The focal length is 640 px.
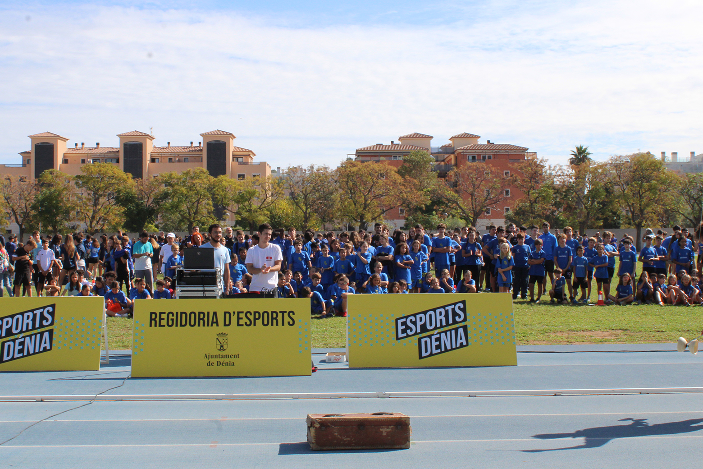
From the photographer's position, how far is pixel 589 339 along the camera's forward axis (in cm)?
1159

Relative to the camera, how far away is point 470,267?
56.2ft

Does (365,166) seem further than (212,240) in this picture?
Yes

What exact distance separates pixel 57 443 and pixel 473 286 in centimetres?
1056

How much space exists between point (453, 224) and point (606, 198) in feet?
51.7

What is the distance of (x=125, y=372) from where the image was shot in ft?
28.6

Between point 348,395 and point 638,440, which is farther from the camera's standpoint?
point 348,395

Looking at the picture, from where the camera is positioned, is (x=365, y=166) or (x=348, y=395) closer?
(x=348, y=395)

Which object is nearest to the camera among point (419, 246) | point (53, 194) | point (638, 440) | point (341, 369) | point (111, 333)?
point (638, 440)

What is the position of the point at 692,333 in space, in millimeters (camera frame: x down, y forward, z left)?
(1827, 11969, -6285)

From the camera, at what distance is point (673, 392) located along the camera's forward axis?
745cm

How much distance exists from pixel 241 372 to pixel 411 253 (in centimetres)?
816

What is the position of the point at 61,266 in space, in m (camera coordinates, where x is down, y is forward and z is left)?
(0.84, 16.96, 7.73)

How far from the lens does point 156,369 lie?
333 inches

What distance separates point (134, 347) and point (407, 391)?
12.0ft

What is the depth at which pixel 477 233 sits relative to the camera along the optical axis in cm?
1902

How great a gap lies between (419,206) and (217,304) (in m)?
65.8

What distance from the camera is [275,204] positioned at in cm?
7205

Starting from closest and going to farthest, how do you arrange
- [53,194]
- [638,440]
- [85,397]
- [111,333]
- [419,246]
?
[638,440], [85,397], [111,333], [419,246], [53,194]

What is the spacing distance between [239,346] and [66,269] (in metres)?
11.3

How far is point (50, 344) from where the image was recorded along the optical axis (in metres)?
8.87

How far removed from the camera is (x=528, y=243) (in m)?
17.4

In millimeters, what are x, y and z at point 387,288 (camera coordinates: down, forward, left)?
(1205, 14425, -800)
